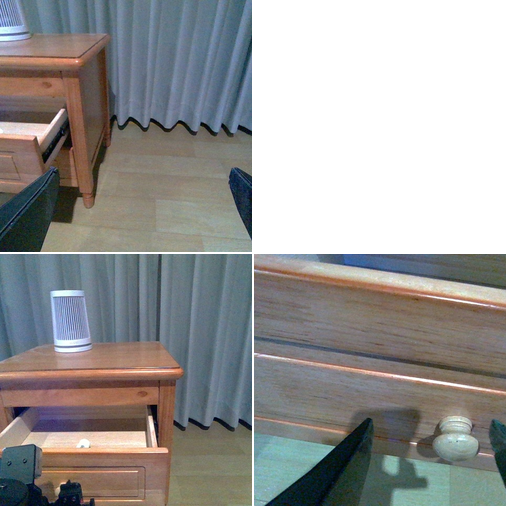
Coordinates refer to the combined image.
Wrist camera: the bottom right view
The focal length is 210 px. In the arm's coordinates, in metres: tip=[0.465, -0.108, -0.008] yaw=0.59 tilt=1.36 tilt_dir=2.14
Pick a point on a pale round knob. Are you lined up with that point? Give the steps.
Pale round knob: pixel (455, 439)
Where the gripper would land if it went straight down: (430, 427)
Error right in the picture ≈ 0.013 m
Error up in the picture ≈ -0.004 m
Picture right, in the arm's axes = (cos(yaw), sin(yaw)) = (cos(0.59), sin(0.59)) = (0.831, 0.556)
Picture up, in the arm's axes = (-sin(yaw), cos(yaw)) = (-0.556, 0.831)
Move = error right * picture right + error up * picture up = 0.013 * (0.831, 0.556) + (-0.004) * (-0.556, 0.831) = (0.013, 0.004) m
Goal = tip + move = (0.465, -0.108) + (0.013, 0.004) = (0.478, -0.104) m
Length of the move = sqrt(0.013^2 + 0.004^2) = 0.014 m
Lined up (within 0.02 m)? 0.014 < 0.02, so yes
